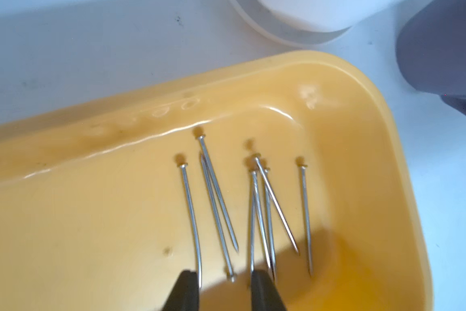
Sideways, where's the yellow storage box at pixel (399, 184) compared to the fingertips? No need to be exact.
The left-right offset of the yellow storage box at pixel (399, 184) with respect to the end effector is 8 cm to the right.
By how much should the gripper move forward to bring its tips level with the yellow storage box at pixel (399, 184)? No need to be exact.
Along the tool axis, the yellow storage box at pixel (399, 184) sits beyond the tool tip by 4 cm.
